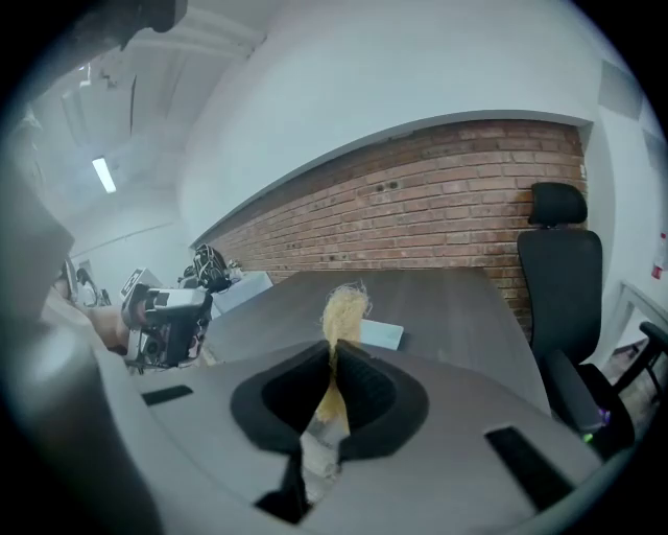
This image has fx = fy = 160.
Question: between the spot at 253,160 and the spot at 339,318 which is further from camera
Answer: the spot at 253,160

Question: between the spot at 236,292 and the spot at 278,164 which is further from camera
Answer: the spot at 236,292

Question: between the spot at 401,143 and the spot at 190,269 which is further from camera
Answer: the spot at 190,269

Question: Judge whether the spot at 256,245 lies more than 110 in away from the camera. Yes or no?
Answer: no

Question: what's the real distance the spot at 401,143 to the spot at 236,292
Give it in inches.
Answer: 60.8 in

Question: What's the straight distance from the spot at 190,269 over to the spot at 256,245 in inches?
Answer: 84.9 in

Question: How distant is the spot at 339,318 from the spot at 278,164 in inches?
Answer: 41.6 in

